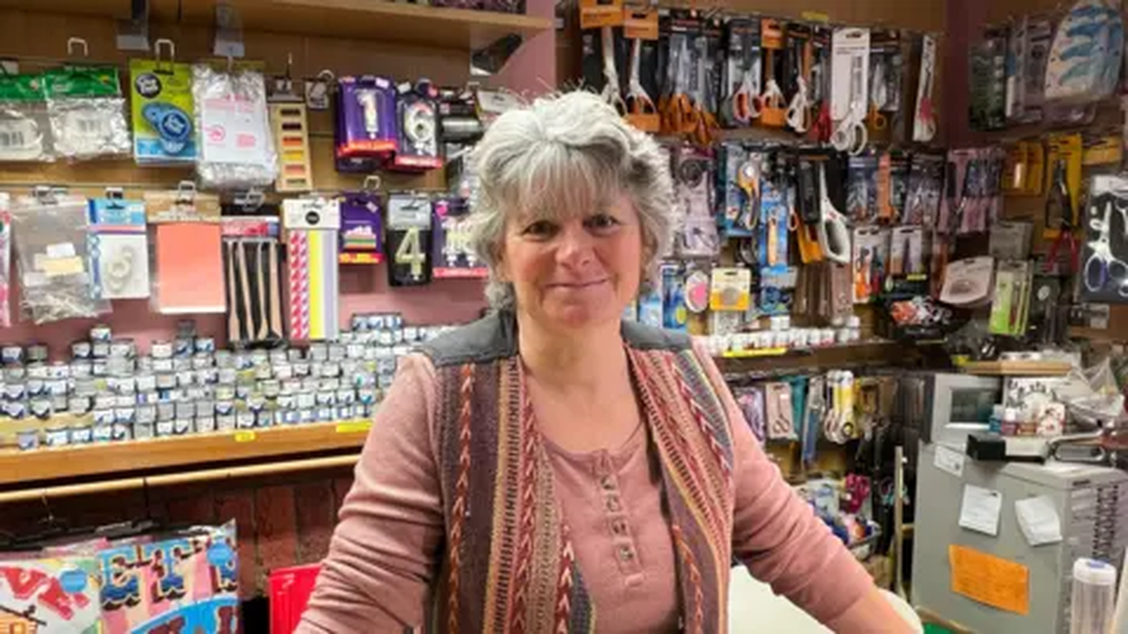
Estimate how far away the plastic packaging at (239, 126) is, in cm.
224.2
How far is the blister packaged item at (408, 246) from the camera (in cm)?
248.3
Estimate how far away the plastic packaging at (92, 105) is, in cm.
213.3
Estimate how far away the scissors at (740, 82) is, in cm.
303.7
